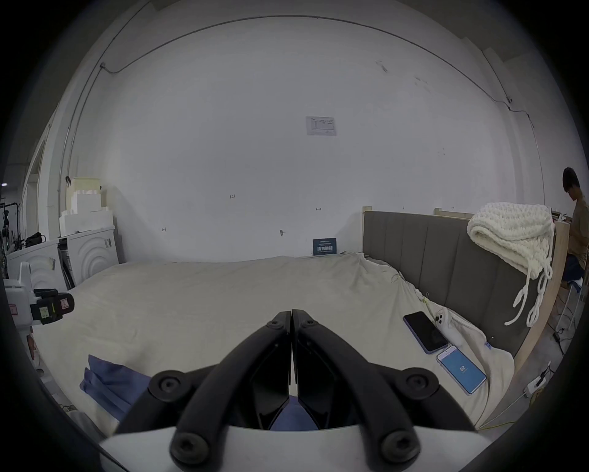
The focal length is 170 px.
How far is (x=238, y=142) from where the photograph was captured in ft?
3.65

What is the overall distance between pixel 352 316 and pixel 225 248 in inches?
40.32

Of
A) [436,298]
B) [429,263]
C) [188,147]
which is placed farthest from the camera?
[188,147]

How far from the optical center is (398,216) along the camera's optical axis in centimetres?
72.4

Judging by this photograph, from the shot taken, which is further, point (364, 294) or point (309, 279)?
point (309, 279)

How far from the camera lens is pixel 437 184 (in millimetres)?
1231

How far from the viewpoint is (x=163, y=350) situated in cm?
32.1

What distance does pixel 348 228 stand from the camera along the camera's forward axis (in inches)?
49.48

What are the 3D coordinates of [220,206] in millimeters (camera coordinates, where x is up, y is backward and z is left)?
(216, -1181, 543)

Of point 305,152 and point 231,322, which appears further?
point 305,152

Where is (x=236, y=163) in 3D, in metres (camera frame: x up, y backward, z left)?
(0.527, -1.140, 0.421)

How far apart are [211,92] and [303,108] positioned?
786mm

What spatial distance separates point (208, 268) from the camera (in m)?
1.01

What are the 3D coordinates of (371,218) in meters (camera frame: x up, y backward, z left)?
(0.113, -1.035, -0.482)

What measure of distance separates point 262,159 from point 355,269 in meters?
0.94

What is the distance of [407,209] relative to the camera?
125.7 centimetres

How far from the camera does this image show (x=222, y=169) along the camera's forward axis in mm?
1140

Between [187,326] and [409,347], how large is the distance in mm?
650

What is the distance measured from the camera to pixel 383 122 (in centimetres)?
112.7

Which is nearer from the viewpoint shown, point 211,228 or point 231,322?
point 231,322

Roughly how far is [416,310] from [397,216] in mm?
454

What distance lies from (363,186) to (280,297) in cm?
100.7

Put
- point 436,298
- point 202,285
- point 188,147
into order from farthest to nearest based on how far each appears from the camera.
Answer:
point 188,147 → point 202,285 → point 436,298
